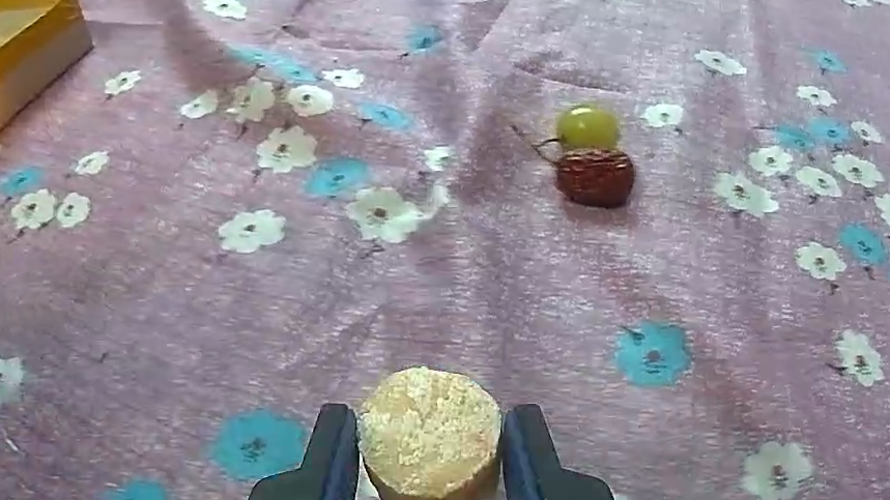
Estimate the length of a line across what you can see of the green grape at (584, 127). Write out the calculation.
Physical size ≈ 2.6 cm
Edges: (553, 128), (620, 127)
Size in pixels = sqrt((620 - 553)^2 + (128 - 127)^2) = 67 px
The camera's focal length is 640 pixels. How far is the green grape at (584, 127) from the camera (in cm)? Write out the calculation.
Distance from the camera = focal length * physical size / size in pixels = 640 * 2.6 / 67 = 24.8 cm
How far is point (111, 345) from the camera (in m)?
0.20
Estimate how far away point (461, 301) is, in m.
0.21
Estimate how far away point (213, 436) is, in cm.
18.0
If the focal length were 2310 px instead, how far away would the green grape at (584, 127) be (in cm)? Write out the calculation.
Distance from the camera = focal length * physical size / size in pixels = 2310 * 2.6 / 67 = 89.6 cm
